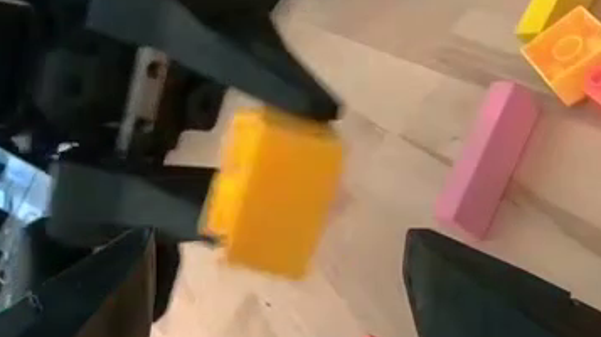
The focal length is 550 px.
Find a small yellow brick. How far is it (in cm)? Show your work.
Location: (280, 167)
Opposite edges: (216, 175), (327, 208)
Size in the image = sqrt((327 - 216)**2 + (208 - 175)**2) = 116 px
Actual size ~ 2.5 cm
Depth = focal length * actual size / size in the image = 550 * 2.5 / 116 = 11.9 cm
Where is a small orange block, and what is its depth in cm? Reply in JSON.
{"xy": [576, 44], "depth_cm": 24.7}
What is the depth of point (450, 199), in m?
0.252
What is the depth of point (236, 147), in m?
0.118
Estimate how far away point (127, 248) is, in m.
0.092
